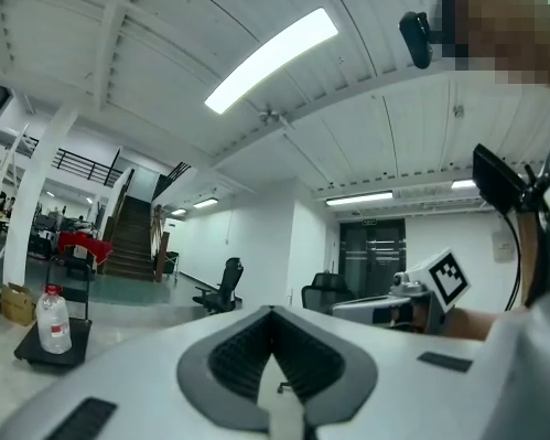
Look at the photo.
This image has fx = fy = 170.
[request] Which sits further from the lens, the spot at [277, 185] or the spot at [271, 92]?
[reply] the spot at [277, 185]
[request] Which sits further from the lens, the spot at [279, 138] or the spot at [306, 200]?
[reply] the spot at [306, 200]
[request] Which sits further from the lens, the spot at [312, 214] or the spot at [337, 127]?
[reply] the spot at [312, 214]
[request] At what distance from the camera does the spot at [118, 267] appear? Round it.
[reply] 2.9 meters
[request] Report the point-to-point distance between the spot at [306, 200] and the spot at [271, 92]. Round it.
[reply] 2.2 meters
